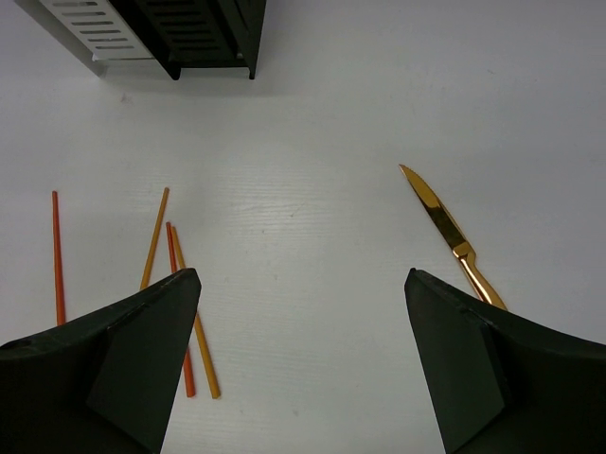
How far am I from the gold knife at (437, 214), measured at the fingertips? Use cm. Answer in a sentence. From the fingertips, the distance to the gold knife at (437, 214) comes to 26.7 cm.
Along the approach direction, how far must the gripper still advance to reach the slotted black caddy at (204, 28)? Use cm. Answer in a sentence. Counting only the direction the gripper points, the slotted black caddy at (204, 28) is ahead of the jaw tips by 32.3 cm.
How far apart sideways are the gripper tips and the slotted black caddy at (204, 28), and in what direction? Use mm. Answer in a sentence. I need to move sideways to line up with the slotted black caddy at (204, 28), and the move is 100 mm to the left.
